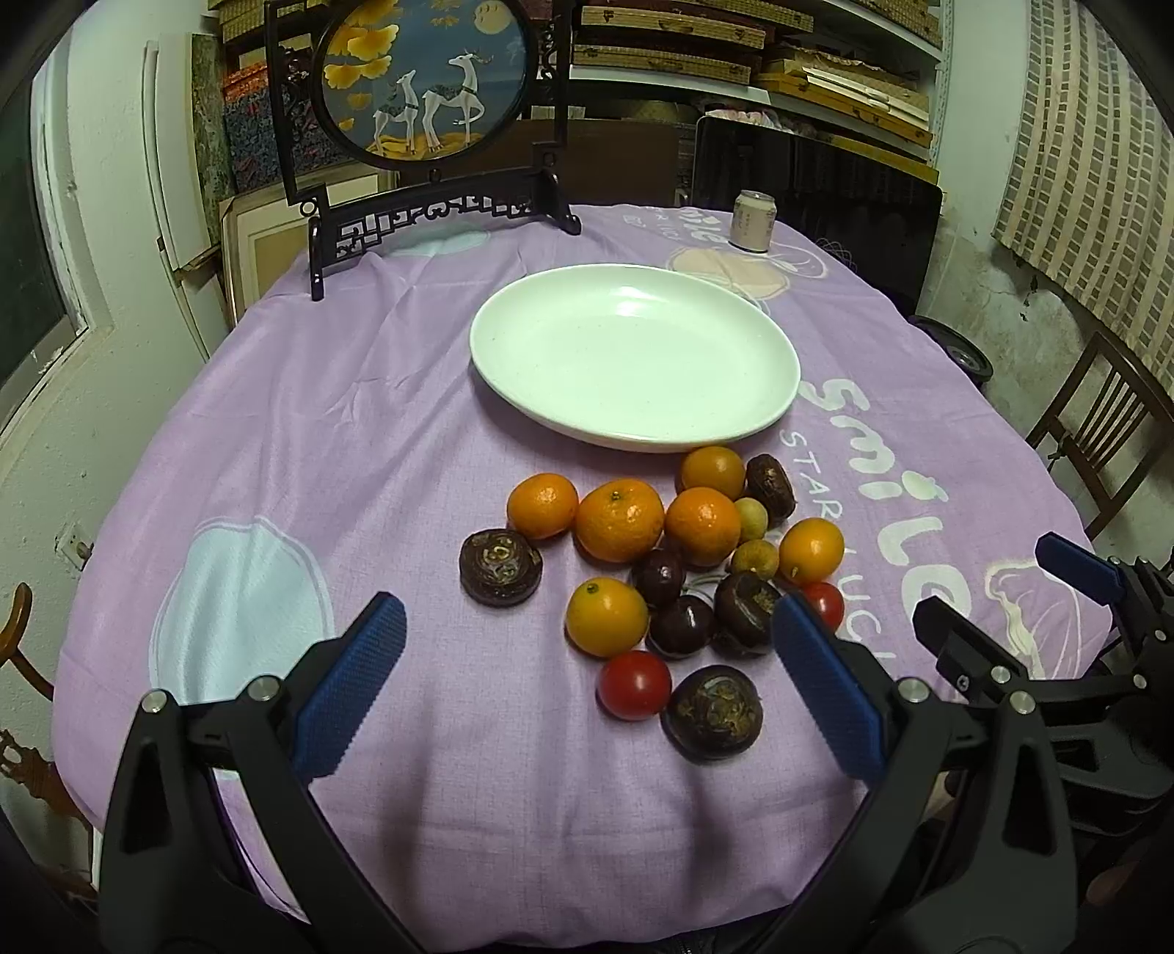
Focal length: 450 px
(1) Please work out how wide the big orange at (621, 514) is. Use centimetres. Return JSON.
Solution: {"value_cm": 4}
